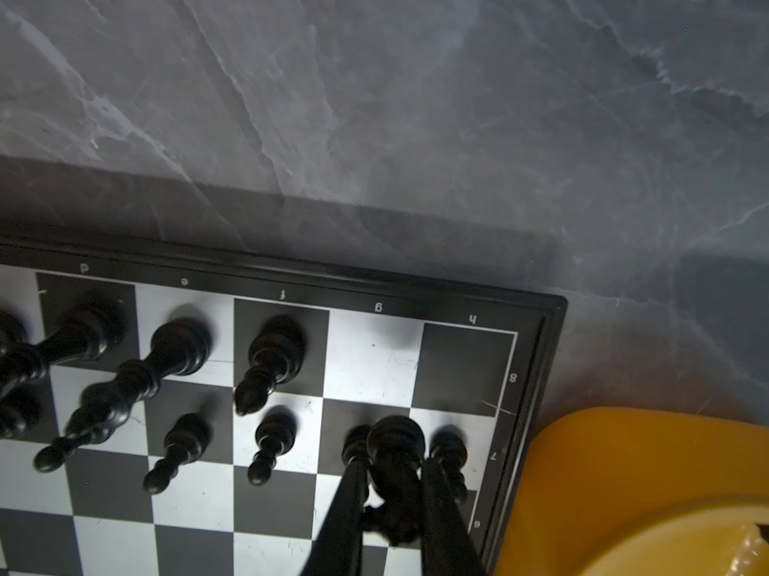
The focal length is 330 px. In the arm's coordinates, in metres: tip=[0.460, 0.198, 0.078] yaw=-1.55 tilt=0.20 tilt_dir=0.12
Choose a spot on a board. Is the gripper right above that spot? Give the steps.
Board: pixel (433, 351)
Spot straight below the gripper: (387, 477)
Offset right in the image ≈ 0.016 m
Offset up in the image ≈ 0.017 m
Image right, in the arm's axes = (cos(yaw), sin(yaw)) = (cos(-1.55), sin(-1.55)) = (0.021, -1.000)
Image up, in the arm's axes = (-sin(yaw), cos(yaw)) = (1.000, 0.021)
Move = offset right · image right + offset up · image up = 0.016 · (0.021, -1.000) + 0.017 · (1.000, 0.021) = (0.017, -0.016) m
New position = tip + move = (0.460, 0.198) + (0.017, -0.016) = (0.477, 0.182) m
Length of the move = √(0.017² + (-0.016)²) = 0.023 m
Lined up (within 0.02 m)? 0.023 ≥ 0.02, so no
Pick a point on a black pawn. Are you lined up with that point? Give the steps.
Black pawn: pixel (189, 435)
Spot straight below the gripper: (387, 477)
Offset right in the image ≈ -0.079 m
Offset up in the image ≈ -0.014 m, after correcting for the viewing angle (in raw pixels, the point is above the landing spot)
Image right, in the arm's axes = (cos(yaw), sin(yaw)) = (cos(-1.55), sin(-1.55)) = (0.021, -1.000)
Image up, in the arm's axes = (-sin(yaw), cos(yaw)) = (1.000, 0.021)
Move = offset right · image right + offset up · image up = -0.079 · (0.021, -1.000) + (-0.014) · (1.000, 0.021) = (-0.016, 0.079) m
New position = tip + move = (0.460, 0.198) + (-0.016, 0.079) = (0.444, 0.277) m
Length of the move = √((-0.016)² + 0.079²) = 0.081 m
Lined up (within 0.02 m)? 0.081 ≥ 0.02, so no
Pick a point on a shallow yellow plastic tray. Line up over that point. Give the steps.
Shallow yellow plastic tray: pixel (648, 493)
Spot straight below the gripper: (387, 477)
Offset right in the image ≈ 0.081 m
Offset up in the image ≈ -0.012 m
Image right, in the arm's axes = (cos(yaw), sin(yaw)) = (cos(-1.55), sin(-1.55)) = (0.021, -1.000)
Image up, in the arm's axes = (-sin(yaw), cos(yaw)) = (1.000, 0.021)
Move = offset right · image right + offset up · image up = 0.081 · (0.021, -1.000) + (-0.012) · (1.000, 0.021) = (-0.010, -0.081) m
New position = tip + move = (0.460, 0.198) + (-0.010, -0.081) = (0.450, 0.117) m
Length of the move = √((-0.010)² + (-0.081)²) = 0.082 m
Lined up before the move (within 0.02 m)? 0.082 ≥ 0.02, so no
